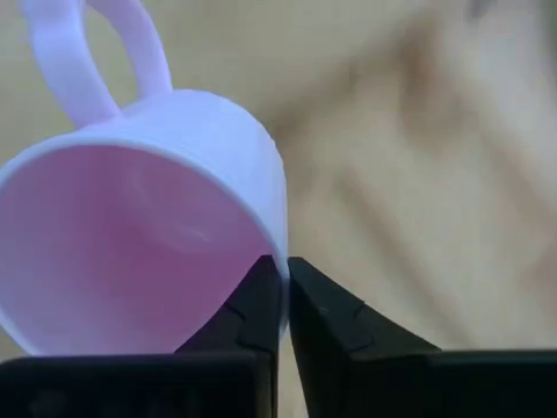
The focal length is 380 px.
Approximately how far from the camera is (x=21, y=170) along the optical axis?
0.296 feet

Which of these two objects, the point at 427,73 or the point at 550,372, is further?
the point at 427,73

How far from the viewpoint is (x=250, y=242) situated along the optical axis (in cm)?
14.7

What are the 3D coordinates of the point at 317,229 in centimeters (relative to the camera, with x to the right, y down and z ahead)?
(2.8, 1.5, 28.1)

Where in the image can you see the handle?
[100,52]

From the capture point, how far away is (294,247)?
282 mm

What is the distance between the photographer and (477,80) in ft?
0.928

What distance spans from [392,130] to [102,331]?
0.238 m

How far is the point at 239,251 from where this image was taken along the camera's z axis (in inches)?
5.83

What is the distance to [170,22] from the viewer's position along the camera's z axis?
264mm

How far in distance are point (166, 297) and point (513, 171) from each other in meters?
0.256

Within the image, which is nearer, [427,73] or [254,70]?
[254,70]

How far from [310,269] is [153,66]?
8.6cm

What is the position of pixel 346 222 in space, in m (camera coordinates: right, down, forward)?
(0.049, 0.010, 0.280)

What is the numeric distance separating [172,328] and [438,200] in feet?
0.711

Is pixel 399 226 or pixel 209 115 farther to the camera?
pixel 399 226

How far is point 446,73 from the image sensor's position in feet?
0.935

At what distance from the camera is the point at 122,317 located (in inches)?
4.94
